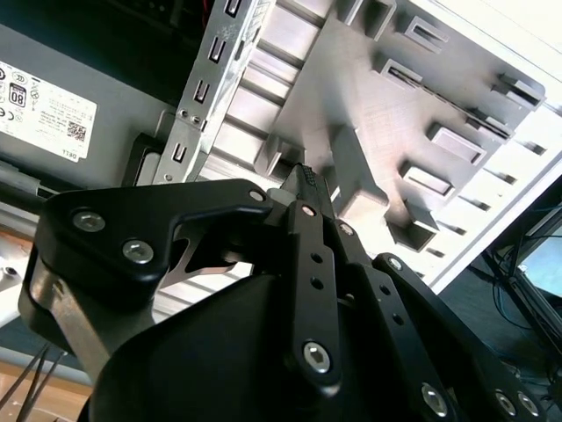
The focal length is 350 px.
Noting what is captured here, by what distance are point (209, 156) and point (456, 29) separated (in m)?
0.264

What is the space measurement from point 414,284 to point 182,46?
28.9 centimetres

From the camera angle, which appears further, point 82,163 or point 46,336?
point 82,163

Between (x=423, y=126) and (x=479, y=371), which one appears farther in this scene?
(x=423, y=126)

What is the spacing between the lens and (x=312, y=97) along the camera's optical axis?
338mm

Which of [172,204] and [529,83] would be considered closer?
[172,204]

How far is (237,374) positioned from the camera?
63 mm

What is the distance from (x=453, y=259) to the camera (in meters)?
0.446

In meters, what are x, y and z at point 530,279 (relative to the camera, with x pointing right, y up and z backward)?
(0.990, -0.280, -1.357)

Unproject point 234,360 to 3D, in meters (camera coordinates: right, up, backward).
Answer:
(-0.009, -0.029, -0.065)

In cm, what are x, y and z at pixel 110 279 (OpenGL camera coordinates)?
(-3.5, -1.4, -7.1)

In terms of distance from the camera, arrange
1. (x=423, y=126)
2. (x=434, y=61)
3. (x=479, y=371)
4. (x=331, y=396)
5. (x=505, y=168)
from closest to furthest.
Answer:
(x=331, y=396) → (x=479, y=371) → (x=434, y=61) → (x=423, y=126) → (x=505, y=168)

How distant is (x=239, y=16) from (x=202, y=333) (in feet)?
0.466

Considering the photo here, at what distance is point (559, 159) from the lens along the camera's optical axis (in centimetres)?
36.8

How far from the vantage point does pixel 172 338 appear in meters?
0.064

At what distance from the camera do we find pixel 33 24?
0.194 m

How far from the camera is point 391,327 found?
82 millimetres

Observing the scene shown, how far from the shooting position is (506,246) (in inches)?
46.56

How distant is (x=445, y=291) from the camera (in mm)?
1504

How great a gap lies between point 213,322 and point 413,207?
1.164 feet

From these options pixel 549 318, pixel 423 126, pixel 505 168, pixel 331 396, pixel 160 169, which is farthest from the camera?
pixel 549 318

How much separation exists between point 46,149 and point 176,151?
0.284 ft

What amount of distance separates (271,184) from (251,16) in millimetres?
240
